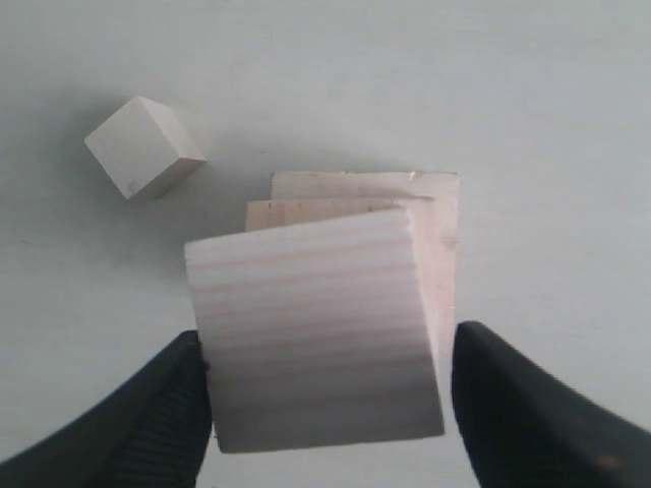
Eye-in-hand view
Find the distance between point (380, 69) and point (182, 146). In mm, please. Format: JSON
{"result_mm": 120}
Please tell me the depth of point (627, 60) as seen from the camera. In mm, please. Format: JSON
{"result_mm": 268}
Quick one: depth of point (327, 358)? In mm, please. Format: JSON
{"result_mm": 108}
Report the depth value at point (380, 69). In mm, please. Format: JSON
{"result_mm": 287}
